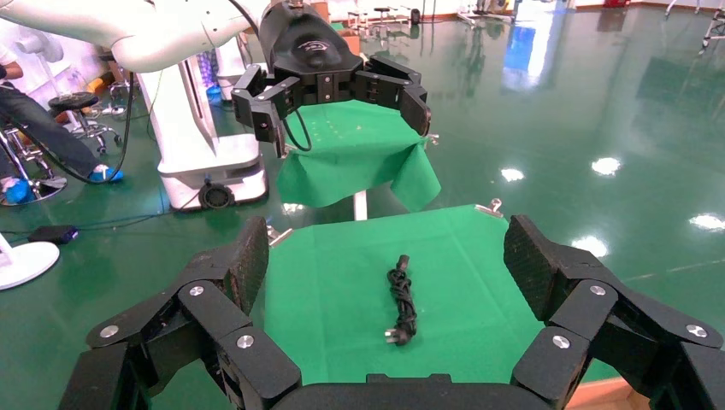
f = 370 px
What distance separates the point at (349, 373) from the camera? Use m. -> 0.574
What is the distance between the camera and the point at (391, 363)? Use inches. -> 23.0
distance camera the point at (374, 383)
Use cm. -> 6.9
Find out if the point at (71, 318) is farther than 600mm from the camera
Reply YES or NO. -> YES
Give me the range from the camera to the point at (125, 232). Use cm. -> 181.5
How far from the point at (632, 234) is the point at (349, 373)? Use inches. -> 61.9
